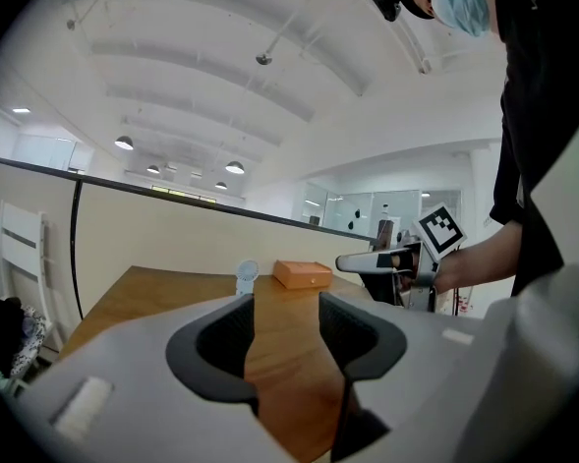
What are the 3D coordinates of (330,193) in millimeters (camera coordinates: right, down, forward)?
(1403, -1301, 4822)

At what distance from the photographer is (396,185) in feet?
10.424

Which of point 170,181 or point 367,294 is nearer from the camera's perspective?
point 367,294

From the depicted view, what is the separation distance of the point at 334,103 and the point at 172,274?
3.885 m

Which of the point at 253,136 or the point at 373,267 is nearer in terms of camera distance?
the point at 373,267

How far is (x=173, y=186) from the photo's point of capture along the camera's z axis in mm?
4556

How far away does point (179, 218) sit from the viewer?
479 millimetres

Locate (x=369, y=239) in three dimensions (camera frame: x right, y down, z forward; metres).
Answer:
(0.717, 0.076, 1.242)

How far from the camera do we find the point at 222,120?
3.260 m

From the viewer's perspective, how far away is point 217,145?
4363 mm

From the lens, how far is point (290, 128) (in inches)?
142.13

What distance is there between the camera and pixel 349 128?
2247 mm

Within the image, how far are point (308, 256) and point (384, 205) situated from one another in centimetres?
144.9

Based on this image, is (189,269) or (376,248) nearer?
(189,269)

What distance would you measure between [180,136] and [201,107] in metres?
1.420

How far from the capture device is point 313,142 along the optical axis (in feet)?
10.130

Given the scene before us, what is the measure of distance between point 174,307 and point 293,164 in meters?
3.908

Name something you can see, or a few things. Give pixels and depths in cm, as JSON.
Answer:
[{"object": "fan", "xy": [247, 275], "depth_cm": 41.5}]
